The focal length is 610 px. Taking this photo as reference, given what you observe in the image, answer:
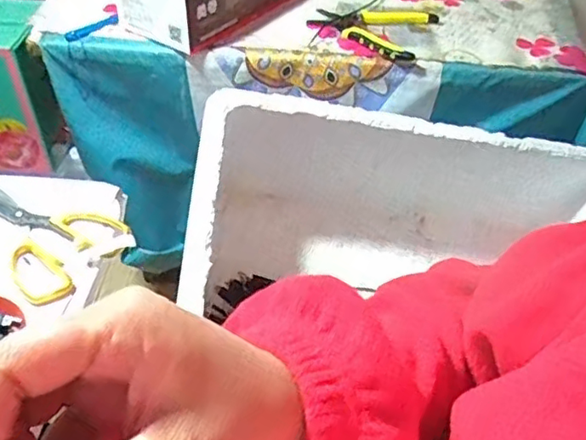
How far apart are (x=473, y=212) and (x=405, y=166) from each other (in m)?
0.14

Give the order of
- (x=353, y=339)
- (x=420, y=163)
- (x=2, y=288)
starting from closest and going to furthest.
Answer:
(x=353, y=339), (x=2, y=288), (x=420, y=163)

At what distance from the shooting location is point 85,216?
0.57m

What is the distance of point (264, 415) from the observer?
0.720ft

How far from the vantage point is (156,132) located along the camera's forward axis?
858 millimetres

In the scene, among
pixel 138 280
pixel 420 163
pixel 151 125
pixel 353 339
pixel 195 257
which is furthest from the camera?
pixel 138 280

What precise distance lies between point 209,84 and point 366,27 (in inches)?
8.55

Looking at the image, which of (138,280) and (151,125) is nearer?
(151,125)

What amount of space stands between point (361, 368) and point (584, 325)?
0.328 feet

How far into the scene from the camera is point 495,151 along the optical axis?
722 millimetres

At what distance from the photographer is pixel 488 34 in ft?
2.58

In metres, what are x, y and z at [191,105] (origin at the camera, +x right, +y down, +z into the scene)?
(-0.135, -0.152, 0.817)

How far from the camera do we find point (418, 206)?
2.722 feet

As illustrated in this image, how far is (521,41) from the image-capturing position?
0.79 m

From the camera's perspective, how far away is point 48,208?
1.905ft

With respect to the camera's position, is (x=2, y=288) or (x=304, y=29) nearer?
(x=2, y=288)

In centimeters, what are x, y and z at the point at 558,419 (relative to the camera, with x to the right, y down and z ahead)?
(10.4, 7.8, 23.6)

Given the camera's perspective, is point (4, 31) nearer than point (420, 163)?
No

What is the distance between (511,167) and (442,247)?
0.18 metres

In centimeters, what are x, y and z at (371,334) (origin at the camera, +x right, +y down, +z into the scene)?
(3.2, 4.7, 25.2)

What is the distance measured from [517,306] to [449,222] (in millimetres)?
565

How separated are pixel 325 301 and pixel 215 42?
55.8cm

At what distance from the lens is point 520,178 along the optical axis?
0.76 metres
